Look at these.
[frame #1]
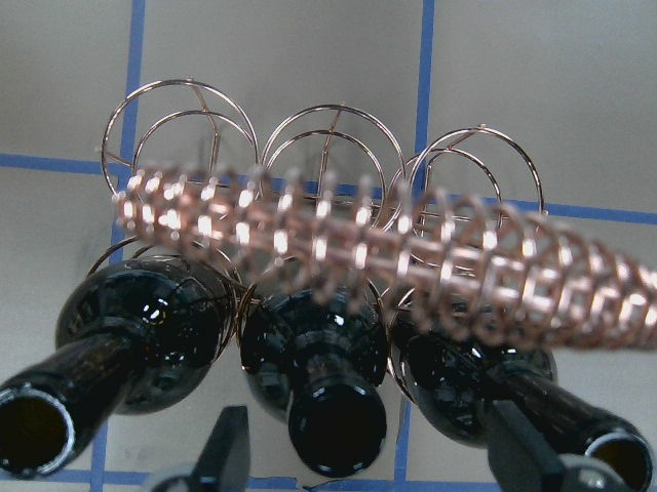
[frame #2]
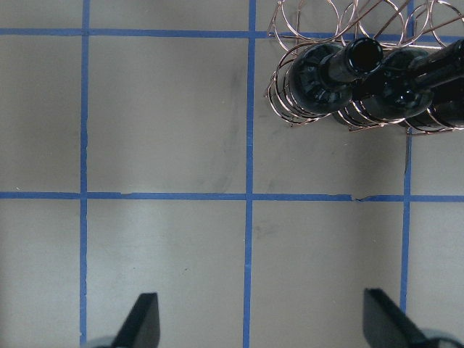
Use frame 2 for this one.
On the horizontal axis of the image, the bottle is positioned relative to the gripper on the right.
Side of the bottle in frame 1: left.
